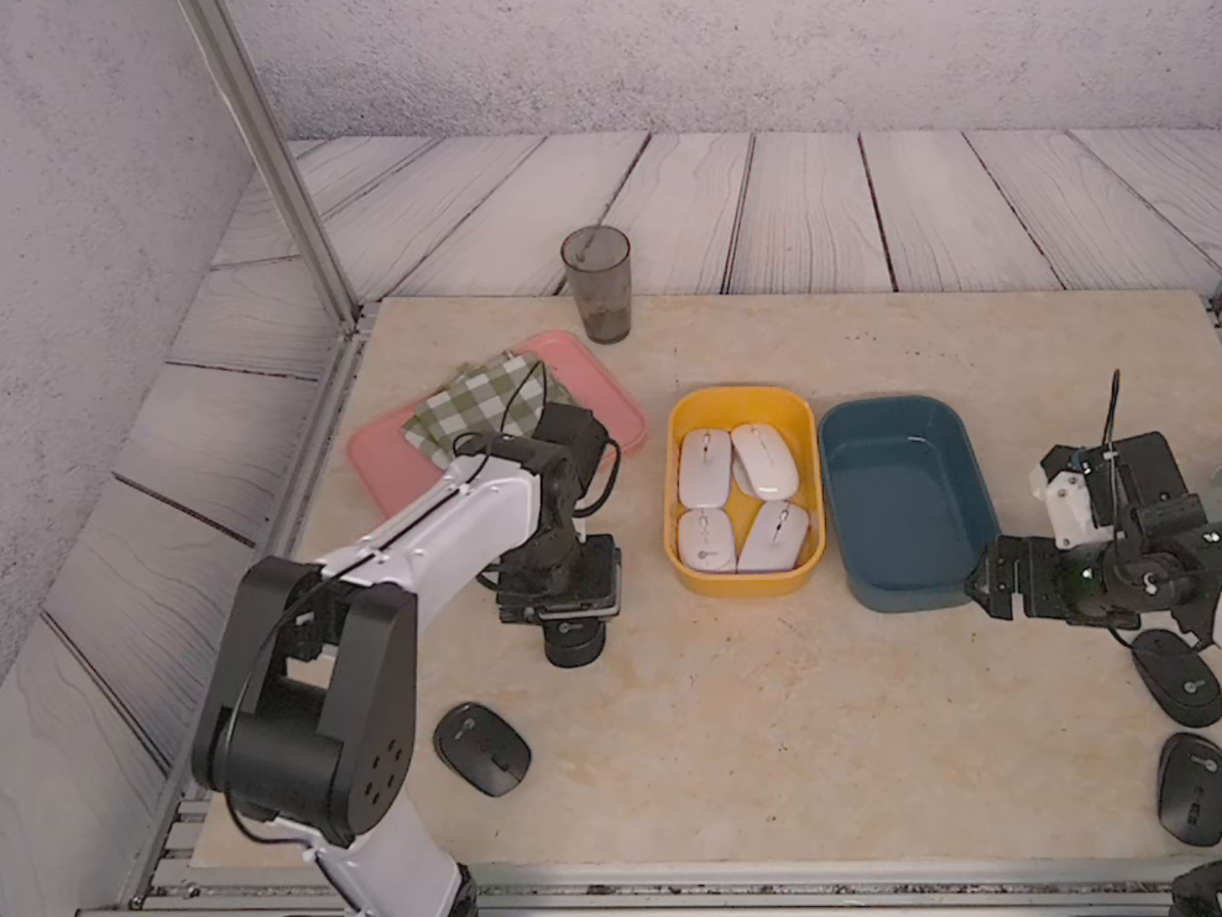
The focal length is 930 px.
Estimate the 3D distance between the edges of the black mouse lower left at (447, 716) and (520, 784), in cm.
9.1
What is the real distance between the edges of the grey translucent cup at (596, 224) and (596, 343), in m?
0.150
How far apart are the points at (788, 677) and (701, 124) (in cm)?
61.5
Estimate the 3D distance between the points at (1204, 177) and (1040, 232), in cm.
19.7
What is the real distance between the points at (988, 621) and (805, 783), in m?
0.252
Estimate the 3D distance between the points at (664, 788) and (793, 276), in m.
0.660
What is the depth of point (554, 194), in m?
1.150
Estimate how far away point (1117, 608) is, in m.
0.704
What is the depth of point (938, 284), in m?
1.261
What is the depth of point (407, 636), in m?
0.480
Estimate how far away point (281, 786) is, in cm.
46.6
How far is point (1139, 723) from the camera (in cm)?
87.9
